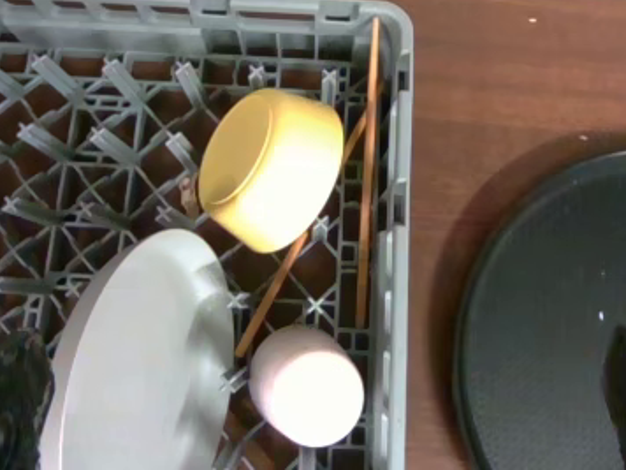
[INFO] the bowl at (269, 166) approach depth from the gripper tips: 25 centimeters.
[INFO] the bowl at (269, 166) offset left or right of the jaws: Left by 4 centimeters.
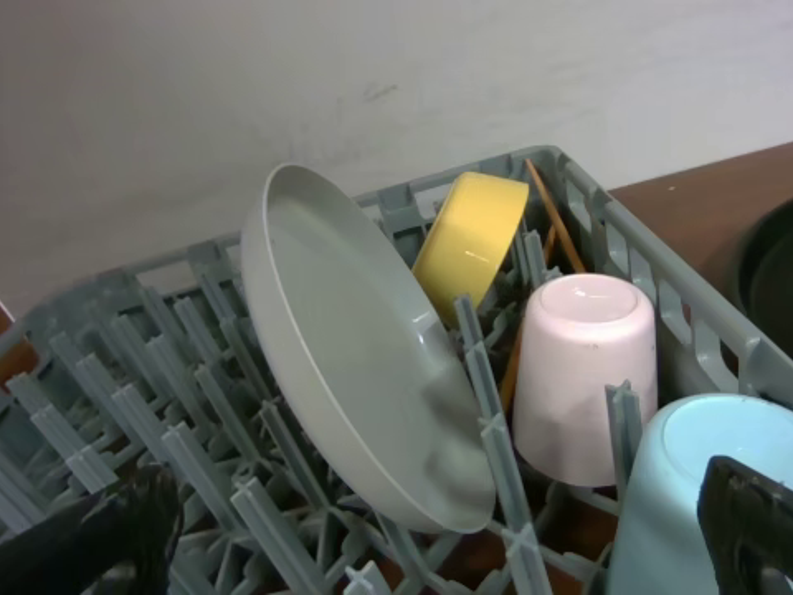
[INFO] the blue cup at (671, 508) approach depth from the gripper tips: 4 centimeters.
[INFO] the plate at (354, 364) offset left or right of the jaws: Left by 5 centimeters.
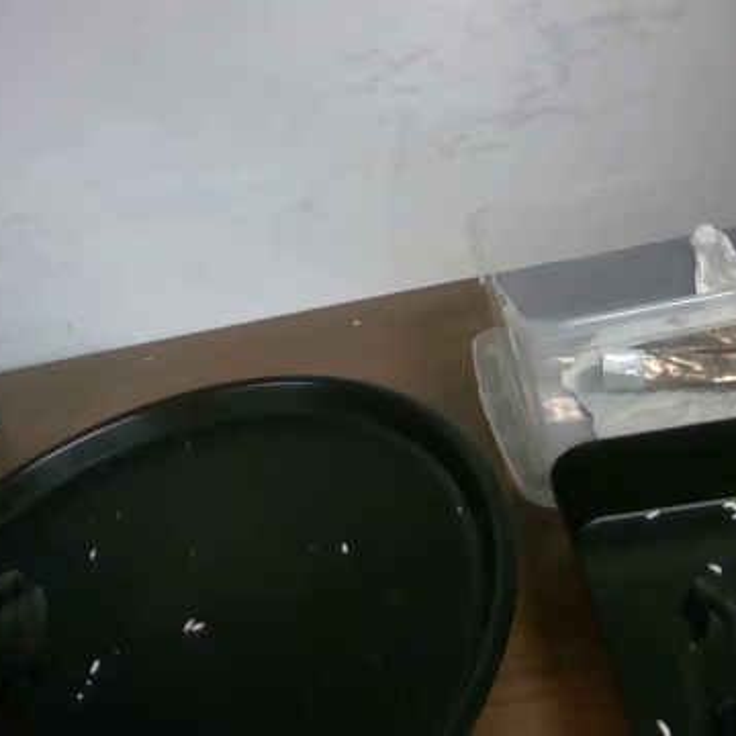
[INFO] the tub at (730, 307) approach depth from the gripper tips: 19 centimeters.
[INFO] the tub at (730, 307) offset left or right of the jaws: Right by 16 centimeters.
